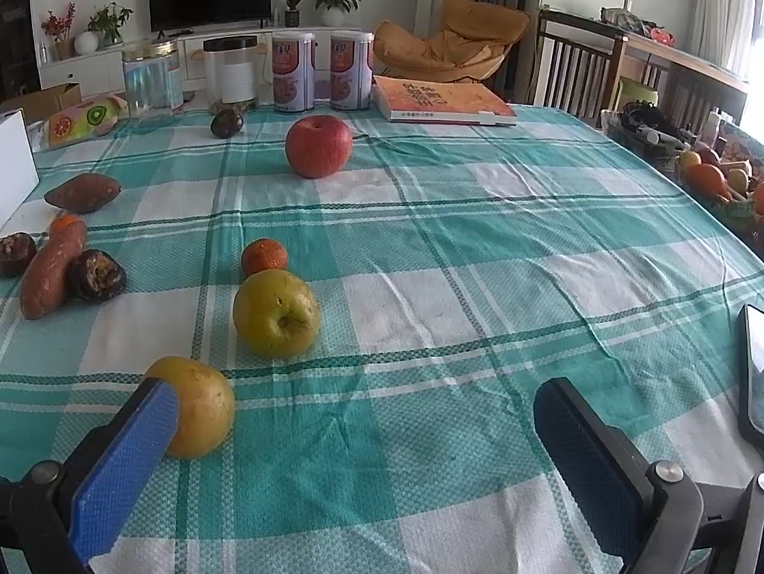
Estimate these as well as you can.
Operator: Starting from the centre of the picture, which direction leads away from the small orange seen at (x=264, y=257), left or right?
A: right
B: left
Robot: A
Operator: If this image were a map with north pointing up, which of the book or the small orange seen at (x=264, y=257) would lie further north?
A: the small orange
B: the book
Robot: B
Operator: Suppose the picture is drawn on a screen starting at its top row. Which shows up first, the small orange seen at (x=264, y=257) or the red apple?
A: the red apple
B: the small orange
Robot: A
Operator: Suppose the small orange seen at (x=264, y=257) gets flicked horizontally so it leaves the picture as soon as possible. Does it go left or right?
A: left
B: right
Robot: A
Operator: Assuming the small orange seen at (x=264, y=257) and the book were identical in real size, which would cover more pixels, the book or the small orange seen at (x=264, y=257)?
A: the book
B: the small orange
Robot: B
